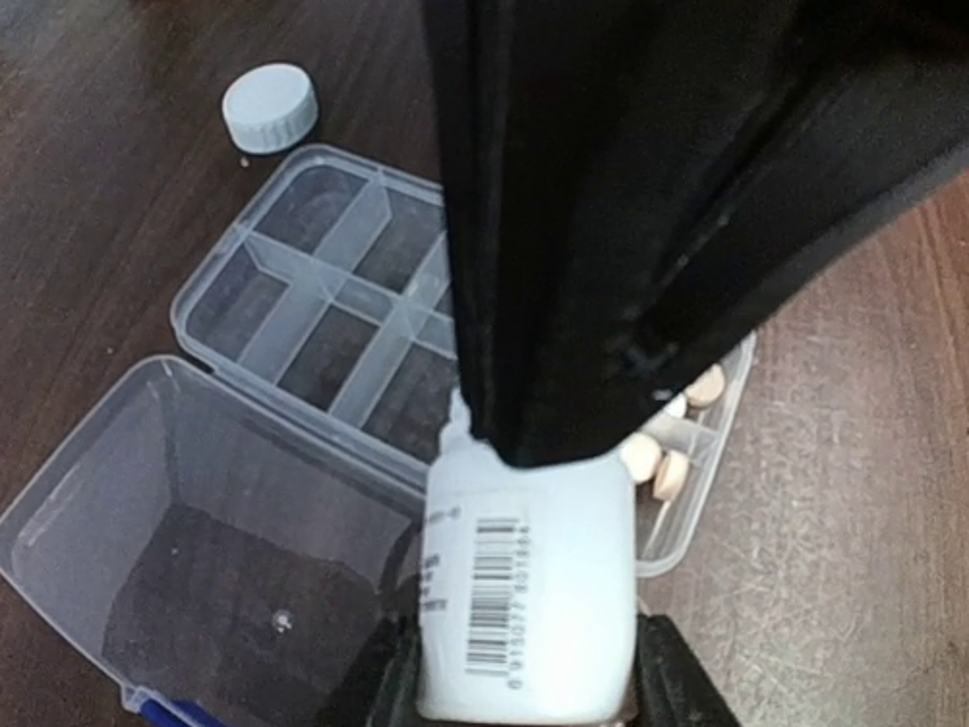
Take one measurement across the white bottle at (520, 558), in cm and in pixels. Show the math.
Physical size ≈ 3.0 cm
Edges: (420, 554), (635, 563)
Size in the image = √((635 − 420)² + (563 − 554)²) = 215 px
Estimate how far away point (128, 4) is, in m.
0.24
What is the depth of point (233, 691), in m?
0.12
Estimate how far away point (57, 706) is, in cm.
10.8
